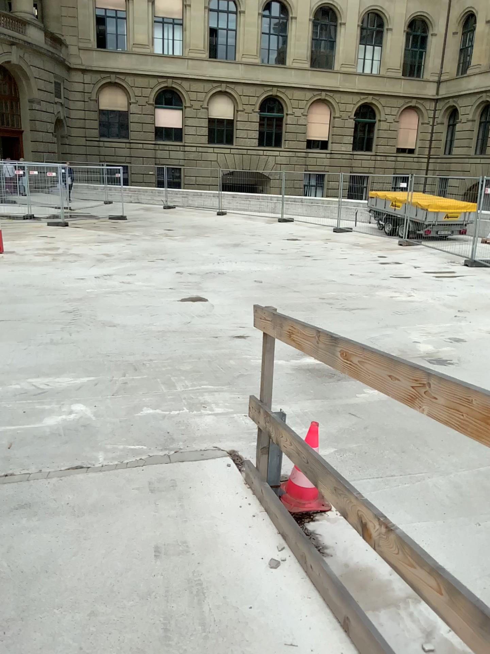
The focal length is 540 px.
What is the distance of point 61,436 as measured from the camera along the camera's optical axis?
374cm

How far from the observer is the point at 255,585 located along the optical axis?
2242 mm

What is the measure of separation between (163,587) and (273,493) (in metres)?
0.98

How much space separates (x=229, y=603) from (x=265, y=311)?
137 cm

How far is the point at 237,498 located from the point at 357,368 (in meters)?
1.45

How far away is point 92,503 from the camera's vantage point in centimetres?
290

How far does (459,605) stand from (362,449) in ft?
7.83

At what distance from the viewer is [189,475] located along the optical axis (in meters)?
3.23

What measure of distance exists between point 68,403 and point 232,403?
4.27 ft

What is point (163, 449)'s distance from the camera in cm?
359

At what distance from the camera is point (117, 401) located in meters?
4.38

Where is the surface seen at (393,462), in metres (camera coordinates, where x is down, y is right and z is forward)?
(0.91, 0.97, 3.57)

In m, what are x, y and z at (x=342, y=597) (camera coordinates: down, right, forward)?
(1.03, 0.36, 2.04)

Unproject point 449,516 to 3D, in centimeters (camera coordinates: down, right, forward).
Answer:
(109, 116, 309)

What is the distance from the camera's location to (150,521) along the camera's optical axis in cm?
272

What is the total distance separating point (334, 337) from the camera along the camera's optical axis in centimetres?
203

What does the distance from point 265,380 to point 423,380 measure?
1.62 meters

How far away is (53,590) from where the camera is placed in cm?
221
